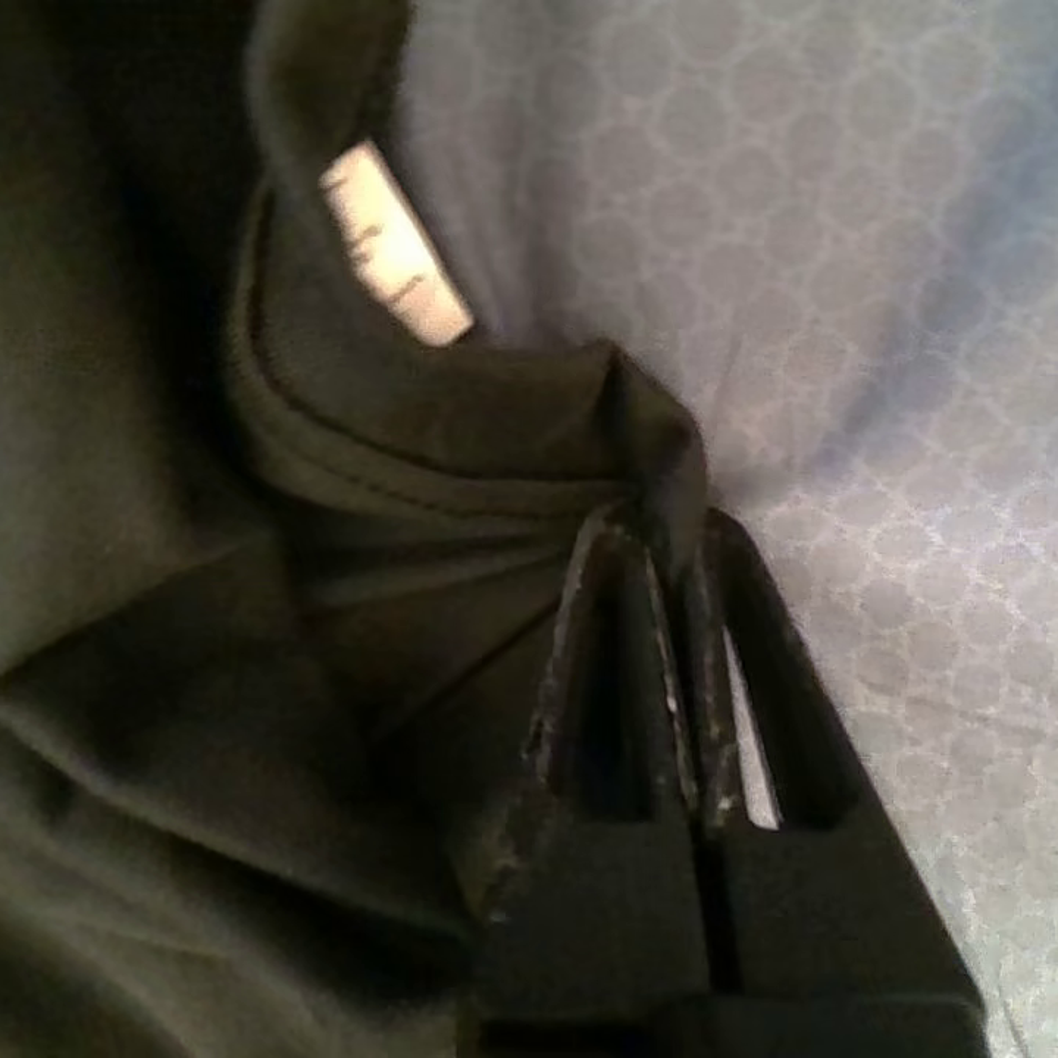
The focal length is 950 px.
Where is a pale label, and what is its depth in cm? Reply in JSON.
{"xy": [396, 246], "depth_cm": 10.5}
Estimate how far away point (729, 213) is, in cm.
10.8
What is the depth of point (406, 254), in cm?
10.6
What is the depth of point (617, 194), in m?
0.11
